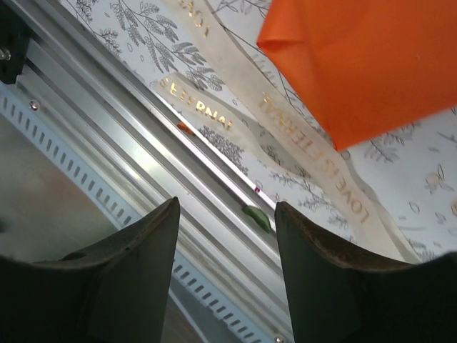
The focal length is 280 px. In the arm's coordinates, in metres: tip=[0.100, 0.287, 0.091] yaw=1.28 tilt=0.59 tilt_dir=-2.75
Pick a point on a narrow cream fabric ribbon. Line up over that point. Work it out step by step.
Narrow cream fabric ribbon: at (378, 235)
Going straight down, the gripper lands at: (268, 155)
Offset right in the picture ≈ 0.087 m
Offset up in the picture ≈ -0.051 m
Picture right, in the arm's axes = (cos(yaw), sin(yaw)) = (cos(1.28), sin(1.28)) = (0.287, 0.958)
Picture up, in the arm's axes = (-sin(yaw), cos(yaw)) = (-0.958, 0.287)
Move = offset right * picture right + offset up * picture up = 0.087 * (0.287, 0.958) + (-0.051) * (-0.958, 0.287) = (0.074, 0.069) m
New position = tip + move = (0.100, 0.287) + (0.074, 0.069) = (0.174, 0.356) m
Distance to move = sqrt(0.074^2 + 0.069^2) = 0.101 m
Lined up before the move (within 0.02 m)? 0.101 >= 0.02, so no
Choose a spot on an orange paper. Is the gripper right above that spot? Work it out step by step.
Orange paper: at (370, 64)
Going straight down, the gripper lands at: (268, 155)
Offset right in the picture ≈ 0.058 m
Offset up in the picture ≈ 0.070 m
Picture right, in the arm's axes = (cos(yaw), sin(yaw)) = (cos(1.28), sin(1.28)) = (0.287, 0.958)
Picture up, in the arm's axes = (-sin(yaw), cos(yaw)) = (-0.958, 0.287)
Move = offset right * picture right + offset up * picture up = 0.058 * (0.287, 0.958) + 0.070 * (-0.958, 0.287) = (-0.050, 0.076) m
New position = tip + move = (0.100, 0.287) + (-0.050, 0.076) = (0.050, 0.363) m
Distance to move = sqrt((-0.050)^2 + 0.076^2) = 0.091 m
Lined up (within 0.02 m)? 0.091 >= 0.02, so no
